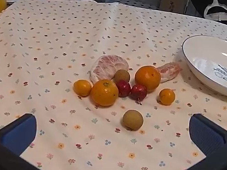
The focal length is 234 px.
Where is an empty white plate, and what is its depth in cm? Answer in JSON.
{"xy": [204, 52], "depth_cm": 49.4}
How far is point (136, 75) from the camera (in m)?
0.369
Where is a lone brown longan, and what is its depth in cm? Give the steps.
Position in the image: (132, 120)
Opposite edges: (122, 116), (143, 124)
Apparent span = √((143 - 122)² + (124 - 116)²) = 22 px
True span ≈ 2.9 cm
Depth = focal length · true span / apparent span = 234 · 2.9 / 22 = 30.8 cm
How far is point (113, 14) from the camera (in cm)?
61.5
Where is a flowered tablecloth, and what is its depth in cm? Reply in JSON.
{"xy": [60, 39], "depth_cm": 47.1}
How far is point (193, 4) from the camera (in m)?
1.338
